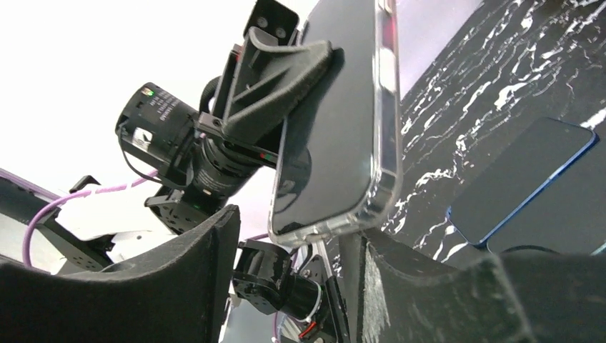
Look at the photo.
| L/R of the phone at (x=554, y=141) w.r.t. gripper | Right. |
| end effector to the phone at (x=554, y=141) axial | 129 mm. |
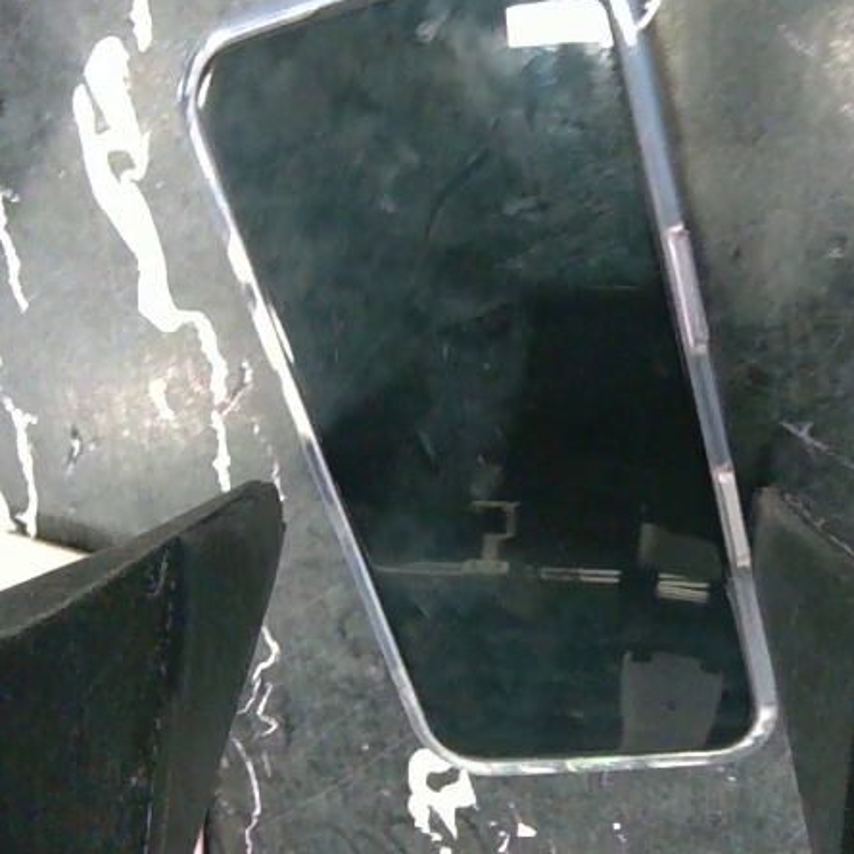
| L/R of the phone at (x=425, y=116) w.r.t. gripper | Left. |
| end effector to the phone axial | 38 mm. |
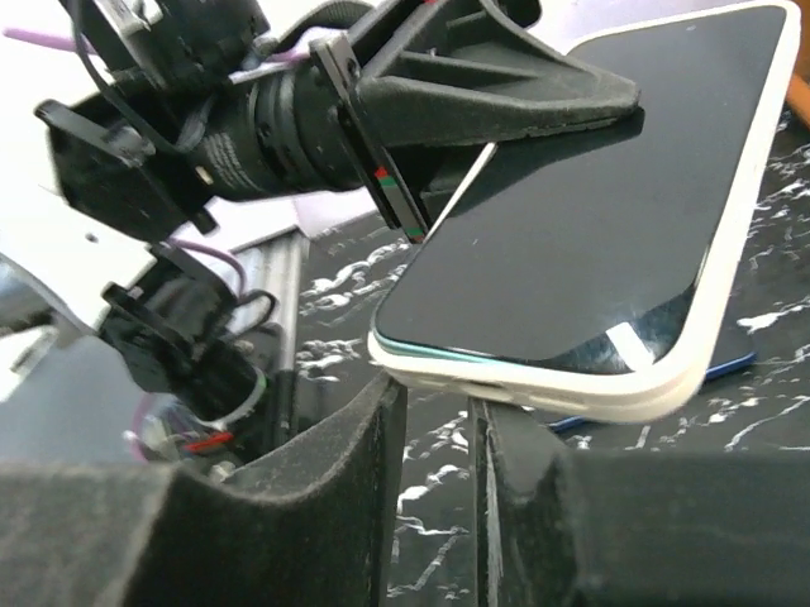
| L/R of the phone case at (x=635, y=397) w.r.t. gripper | Right. |
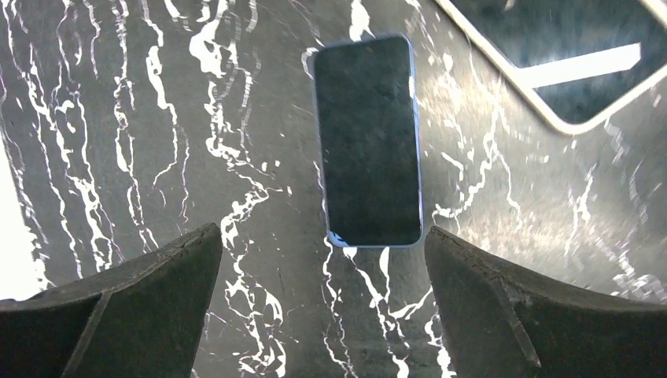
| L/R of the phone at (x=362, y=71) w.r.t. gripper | Right. |
